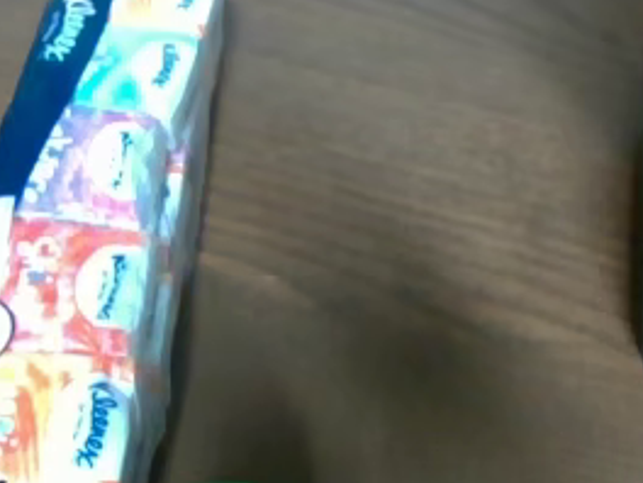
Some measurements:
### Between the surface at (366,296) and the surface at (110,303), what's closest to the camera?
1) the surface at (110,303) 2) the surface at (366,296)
1)

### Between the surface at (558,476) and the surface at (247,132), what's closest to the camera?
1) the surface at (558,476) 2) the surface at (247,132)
1)

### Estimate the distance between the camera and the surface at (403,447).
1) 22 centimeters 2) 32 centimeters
2)

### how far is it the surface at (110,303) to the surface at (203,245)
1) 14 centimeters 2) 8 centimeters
2)

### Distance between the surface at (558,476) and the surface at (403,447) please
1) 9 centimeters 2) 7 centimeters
2)

